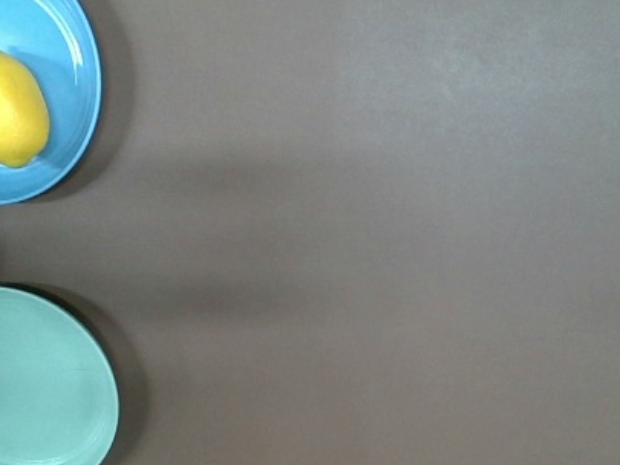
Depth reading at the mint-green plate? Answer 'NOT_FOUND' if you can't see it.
Roughly 51.3 cm
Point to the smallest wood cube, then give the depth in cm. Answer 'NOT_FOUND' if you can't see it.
NOT_FOUND
